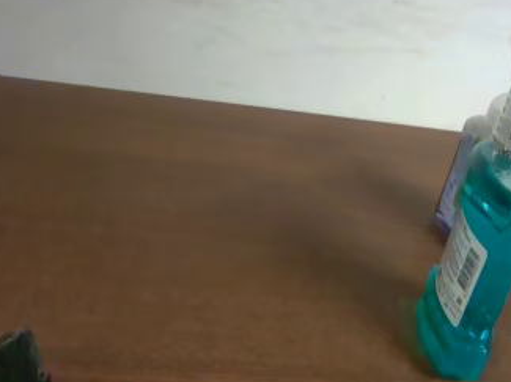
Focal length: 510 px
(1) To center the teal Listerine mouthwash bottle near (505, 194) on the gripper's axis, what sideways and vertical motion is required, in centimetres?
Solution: Right by 10.9 centimetres, down by 5.1 centimetres
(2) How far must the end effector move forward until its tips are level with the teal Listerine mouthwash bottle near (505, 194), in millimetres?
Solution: 158 millimetres
